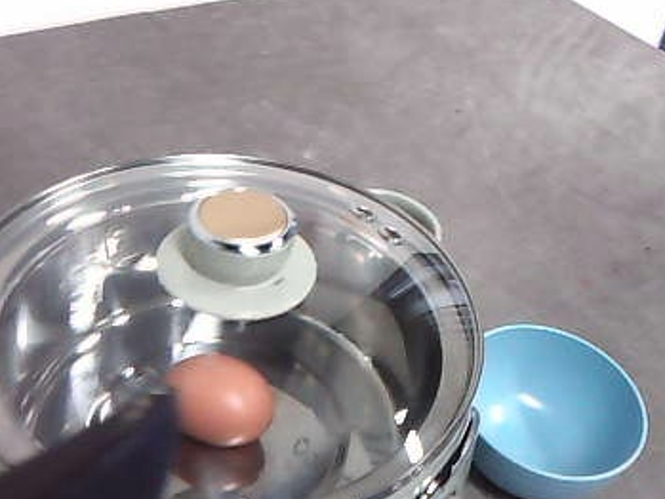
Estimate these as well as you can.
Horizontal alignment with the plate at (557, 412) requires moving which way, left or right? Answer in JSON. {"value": "right"}
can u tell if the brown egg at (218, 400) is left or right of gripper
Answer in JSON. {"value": "left"}
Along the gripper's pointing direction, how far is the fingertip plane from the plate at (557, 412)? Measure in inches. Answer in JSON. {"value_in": 14.6}
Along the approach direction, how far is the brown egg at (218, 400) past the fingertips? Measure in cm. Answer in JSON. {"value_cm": 26.6}
